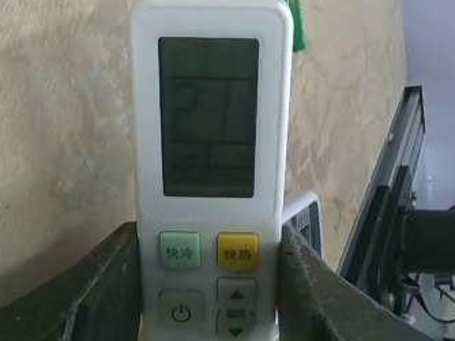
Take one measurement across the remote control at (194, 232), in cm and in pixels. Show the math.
True size ≈ 3.5 cm
Edge pixels: (138, 232), (279, 232)
Size in pixels = 279 - 138 = 141 px
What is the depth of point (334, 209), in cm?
37.3
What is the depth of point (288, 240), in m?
0.128
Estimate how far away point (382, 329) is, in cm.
7.9
